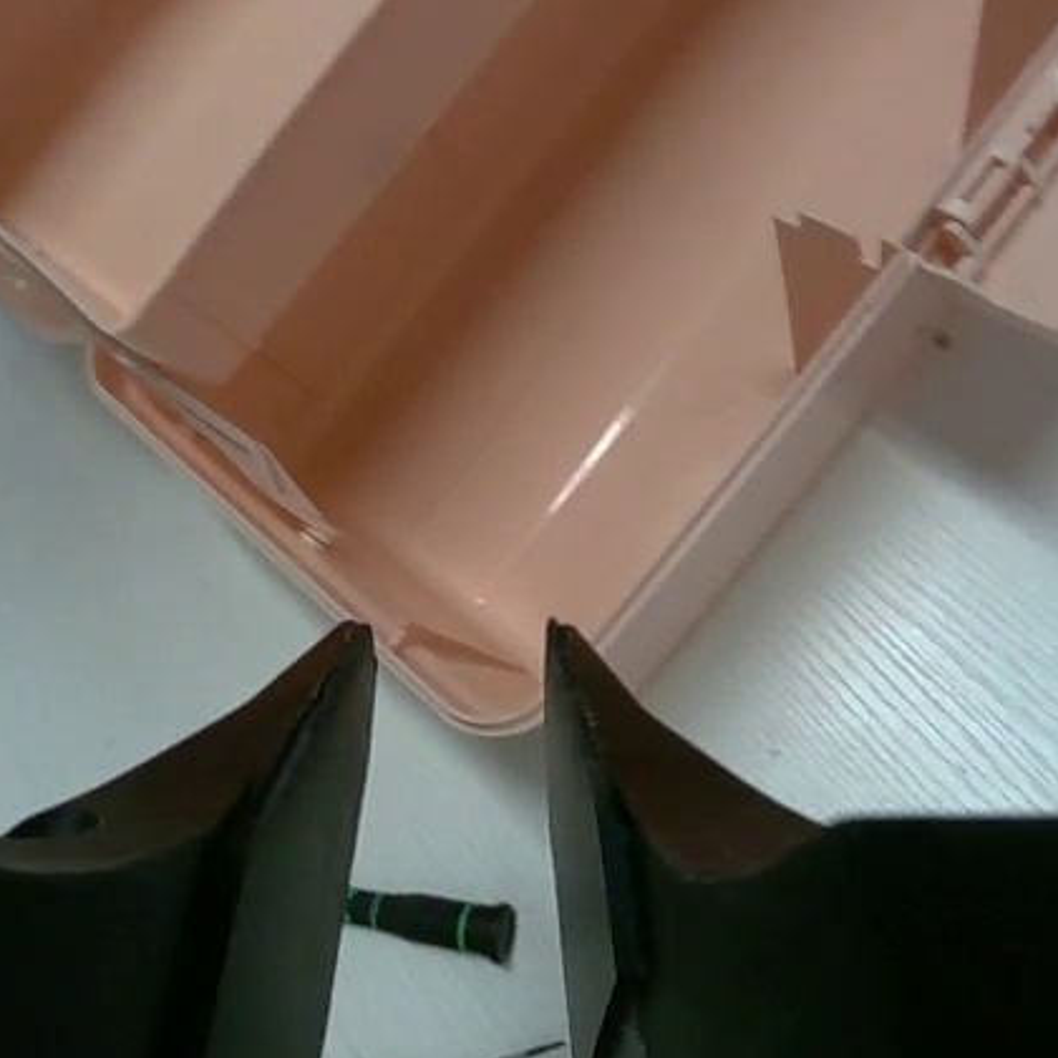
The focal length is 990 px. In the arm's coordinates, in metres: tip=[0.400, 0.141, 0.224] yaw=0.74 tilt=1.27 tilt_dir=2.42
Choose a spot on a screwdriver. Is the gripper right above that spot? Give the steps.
Screwdriver: at (462, 925)
Where the gripper would land: (681, 795)
Error right in the image ≈ -0.074 m
Error up in the image ≈ -0.042 m
Image right, in the arm's axes = (cos(yaw), sin(yaw)) = (cos(0.74), sin(0.74)) = (0.738, 0.674)
Image up, in the arm's axes = (-sin(yaw), cos(yaw)) = (-0.674, 0.738)
Move = error right · image right + error up · image up = -0.074 · (0.738, 0.674) + (-0.042) · (-0.674, 0.738) = (-0.026, -0.081) m
Target = tip + move = (0.400, 0.141) + (-0.026, -0.081) = (0.374, 0.060) m
Distance to move = √((-0.026)² + (-0.081)²) = 0.085 m
Lined up (within 0.02 m)? 0.085 ≥ 0.02, so no
